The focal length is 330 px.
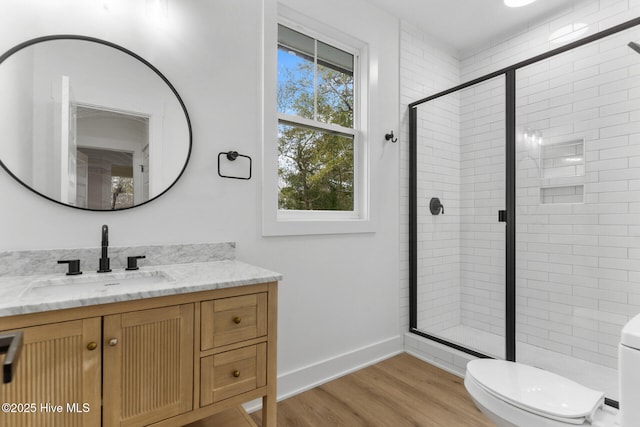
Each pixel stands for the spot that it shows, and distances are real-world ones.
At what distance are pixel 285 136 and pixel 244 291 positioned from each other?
1.17 metres

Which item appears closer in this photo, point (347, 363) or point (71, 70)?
point (71, 70)

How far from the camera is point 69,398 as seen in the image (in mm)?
1010

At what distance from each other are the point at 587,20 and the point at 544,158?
118 centimetres

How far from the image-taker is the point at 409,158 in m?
2.75

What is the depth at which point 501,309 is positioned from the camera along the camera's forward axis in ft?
7.68

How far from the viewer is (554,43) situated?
2.60 m

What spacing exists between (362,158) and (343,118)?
328 mm

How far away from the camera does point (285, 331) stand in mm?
2041

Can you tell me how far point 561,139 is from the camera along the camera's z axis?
2154mm

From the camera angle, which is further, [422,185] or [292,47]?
[422,185]

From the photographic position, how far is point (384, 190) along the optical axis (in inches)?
102

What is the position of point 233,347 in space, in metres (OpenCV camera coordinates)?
(-0.34, 0.53, 1.31)

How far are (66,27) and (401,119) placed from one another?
2.17 meters

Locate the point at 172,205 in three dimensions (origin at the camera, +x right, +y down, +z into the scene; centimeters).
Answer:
(-74, -4, 167)

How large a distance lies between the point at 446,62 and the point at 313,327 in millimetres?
2630

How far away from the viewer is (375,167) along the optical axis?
2.52 metres

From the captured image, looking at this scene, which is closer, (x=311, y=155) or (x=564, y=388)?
(x=564, y=388)

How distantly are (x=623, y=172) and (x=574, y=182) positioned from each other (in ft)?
0.77

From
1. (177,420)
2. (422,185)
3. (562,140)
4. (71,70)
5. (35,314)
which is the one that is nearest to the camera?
(35,314)

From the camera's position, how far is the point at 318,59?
2.34m

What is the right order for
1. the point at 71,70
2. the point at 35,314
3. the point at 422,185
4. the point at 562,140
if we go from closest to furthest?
the point at 35,314
the point at 71,70
the point at 562,140
the point at 422,185

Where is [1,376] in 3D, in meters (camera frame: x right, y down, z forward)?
(-0.90, 0.46, 0.94)
